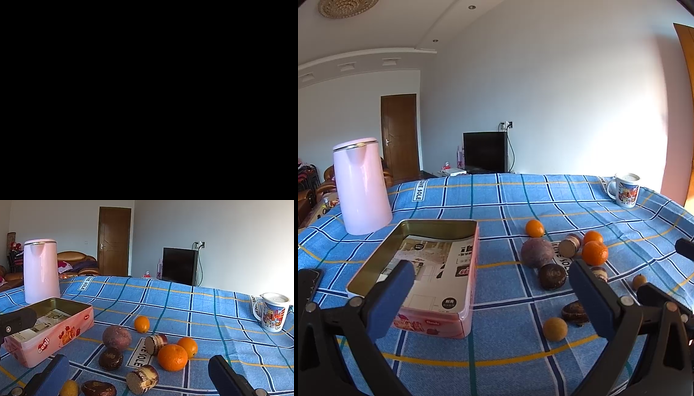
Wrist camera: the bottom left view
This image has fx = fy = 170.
Jaw opening for the dark brown fruit near column 111, row 358 (centimetres)? Answer in JSON.
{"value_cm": 3.6}
Give me the direct distance from the round purple fruit near column 117, row 337 to the blue checked tablecloth near column 259, row 365. Use centimetres. Answer in JSON.
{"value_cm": 26.9}
In terms of distance to the camera, which is greater: the small yellow fruit near column 69, row 390 or the mug near column 273, row 312? Answer in JSON.
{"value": "mug"}
